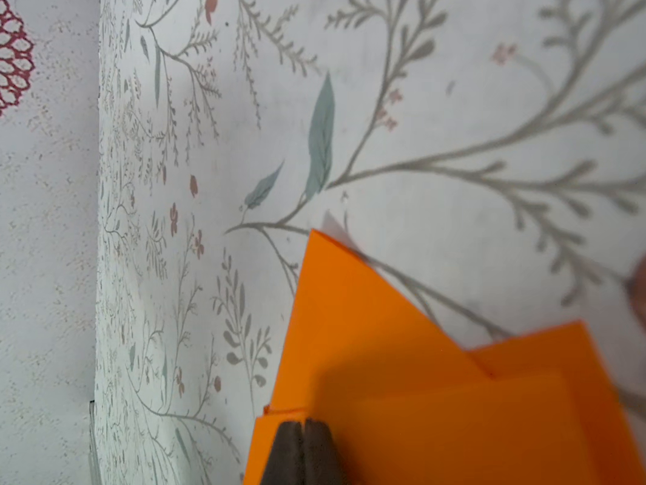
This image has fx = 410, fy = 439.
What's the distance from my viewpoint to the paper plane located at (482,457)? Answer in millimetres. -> 66 millimetres
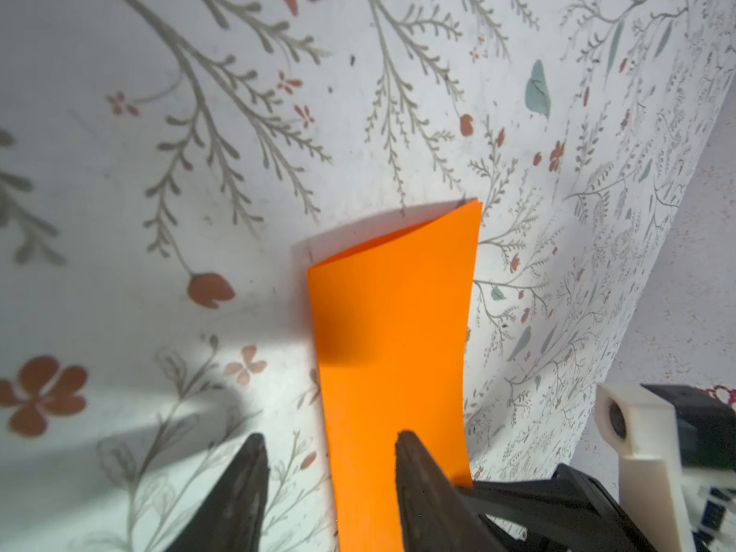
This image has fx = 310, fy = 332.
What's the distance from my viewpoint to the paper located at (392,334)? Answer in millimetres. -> 131 millimetres
